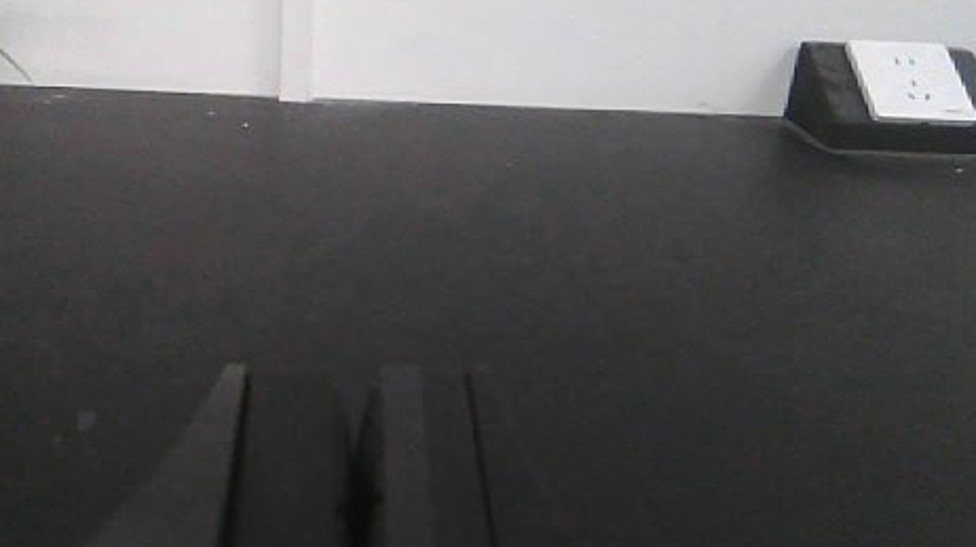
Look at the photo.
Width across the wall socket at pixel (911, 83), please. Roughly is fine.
The wall socket at pixel (911, 83) is approximately 9 centimetres in width.
